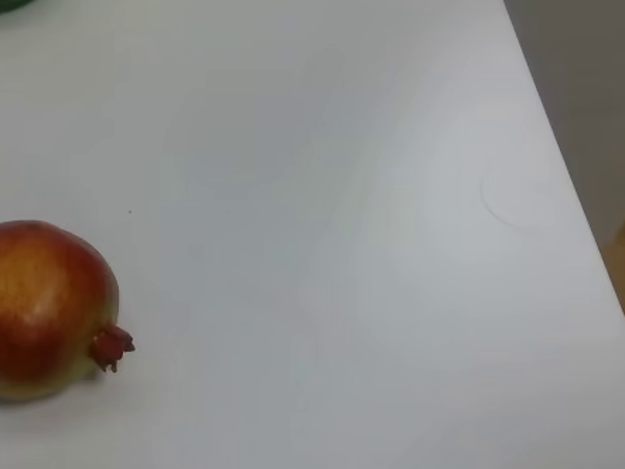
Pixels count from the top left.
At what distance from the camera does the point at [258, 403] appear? 14.8 in
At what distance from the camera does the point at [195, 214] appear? 17.5 in
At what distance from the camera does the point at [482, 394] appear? 14.8 in
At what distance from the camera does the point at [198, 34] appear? 21.2 in
